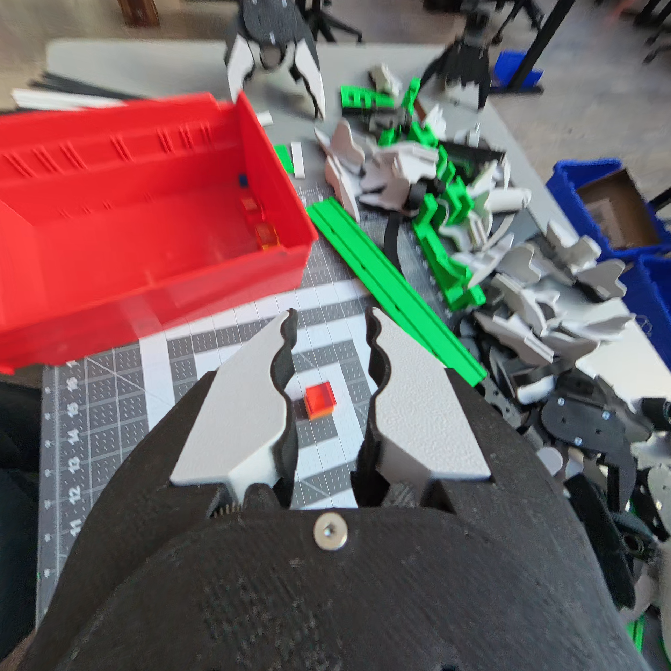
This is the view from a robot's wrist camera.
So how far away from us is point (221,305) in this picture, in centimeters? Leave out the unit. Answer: 31.0
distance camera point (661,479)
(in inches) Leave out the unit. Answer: 12.4
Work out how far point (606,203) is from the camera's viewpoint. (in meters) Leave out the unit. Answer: 1.296
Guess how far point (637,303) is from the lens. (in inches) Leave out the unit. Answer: 46.5
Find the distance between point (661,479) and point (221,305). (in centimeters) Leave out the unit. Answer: 52.8
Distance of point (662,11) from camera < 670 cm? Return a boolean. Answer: True
